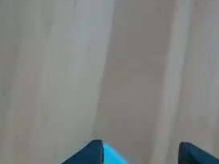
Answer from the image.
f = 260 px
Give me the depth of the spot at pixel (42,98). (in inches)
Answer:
About 8.3 inches.
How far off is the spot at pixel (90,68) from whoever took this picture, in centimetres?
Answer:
About 21.2 centimetres.
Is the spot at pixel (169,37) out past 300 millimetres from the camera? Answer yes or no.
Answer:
No.
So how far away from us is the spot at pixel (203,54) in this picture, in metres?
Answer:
About 0.207 metres.
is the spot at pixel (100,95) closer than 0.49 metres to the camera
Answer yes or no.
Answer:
Yes.
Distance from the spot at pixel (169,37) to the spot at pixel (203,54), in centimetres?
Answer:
About 3.1 centimetres.
